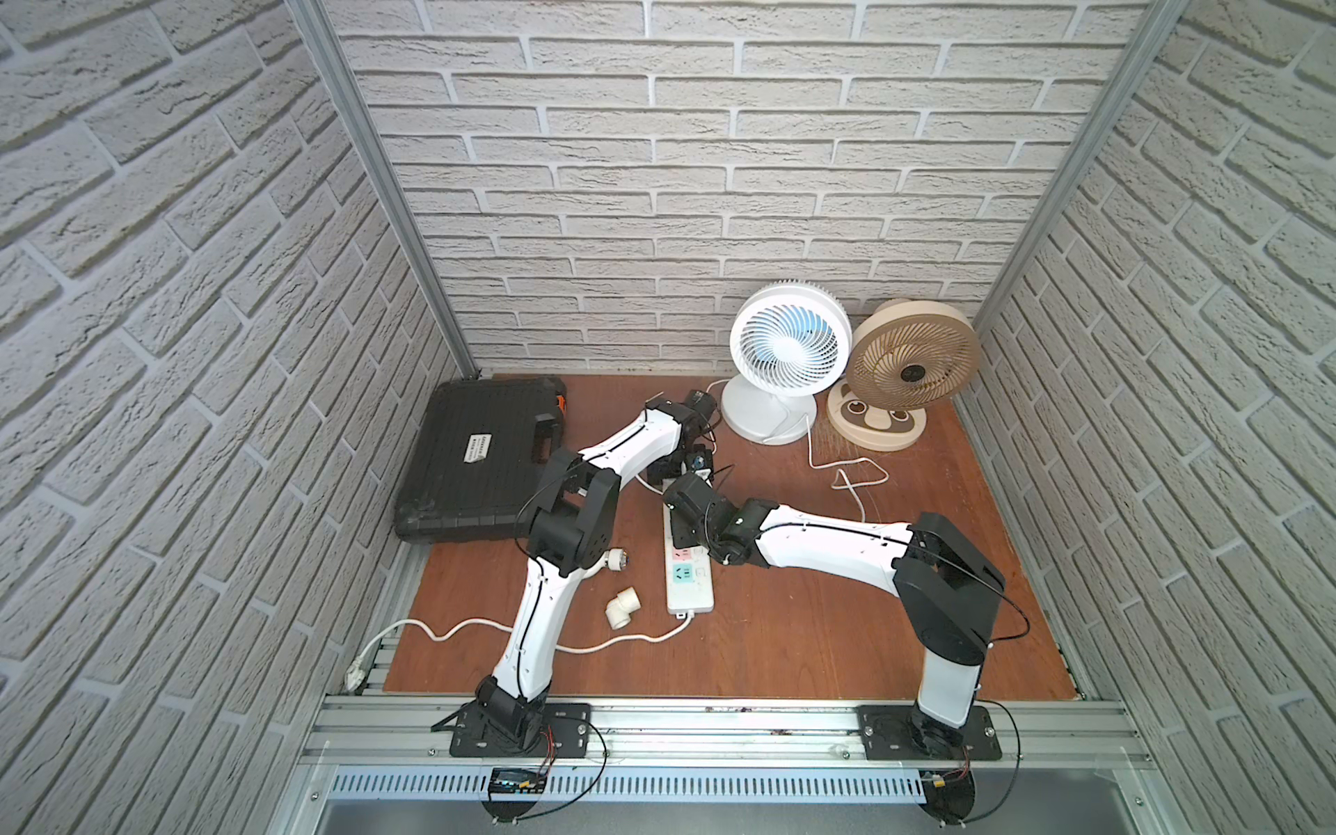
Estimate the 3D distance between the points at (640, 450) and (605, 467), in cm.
7.2
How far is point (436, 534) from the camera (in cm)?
91.2
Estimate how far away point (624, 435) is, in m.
0.681
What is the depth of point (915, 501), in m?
1.012
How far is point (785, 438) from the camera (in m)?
1.070
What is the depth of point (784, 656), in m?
0.830
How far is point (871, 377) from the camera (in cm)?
96.0
